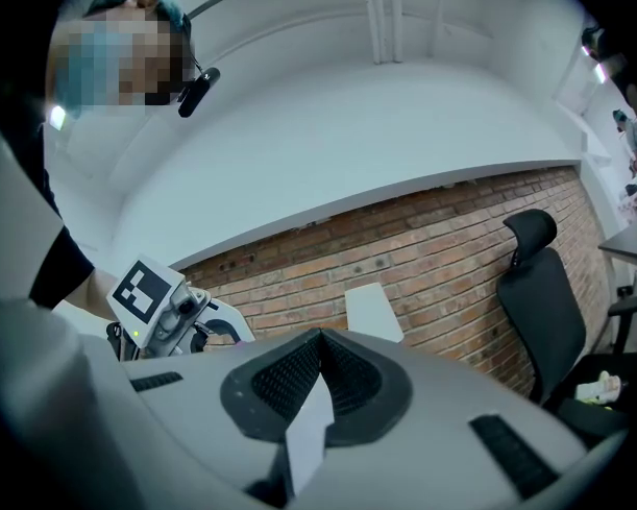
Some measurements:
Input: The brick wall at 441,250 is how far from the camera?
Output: Estimated at 52.1 cm.
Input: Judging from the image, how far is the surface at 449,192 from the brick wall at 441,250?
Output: 28.8 cm or so.
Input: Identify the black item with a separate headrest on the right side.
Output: It is an office chair.
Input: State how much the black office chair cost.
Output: Can't tell from the photo.
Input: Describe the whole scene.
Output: A wide-angle view shows a white room with a low section of exposed brick wall and a black office chair on the right. A person with a blurred face leans in at the upper left, near a pale device bearing a black-and-white square marker. Pale gripper parts with dark textured pads fill the foreground.
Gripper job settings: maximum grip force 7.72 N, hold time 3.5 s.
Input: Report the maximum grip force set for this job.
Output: The maximum grip force is set to 7.72 N.
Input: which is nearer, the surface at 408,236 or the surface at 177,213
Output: Closer: the surface at 408,236
